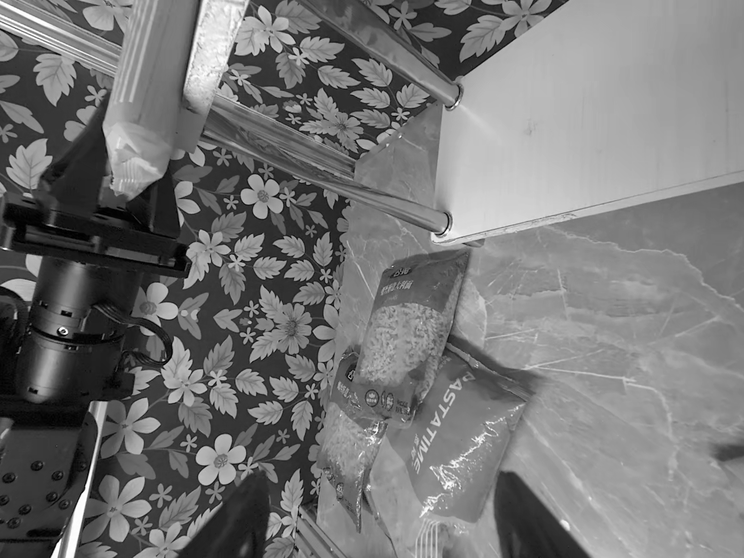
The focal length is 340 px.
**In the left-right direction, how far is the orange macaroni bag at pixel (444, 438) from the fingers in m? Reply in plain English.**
About 0.075 metres right, I think.

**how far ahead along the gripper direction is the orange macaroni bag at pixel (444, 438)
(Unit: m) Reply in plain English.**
About 0.206 metres.

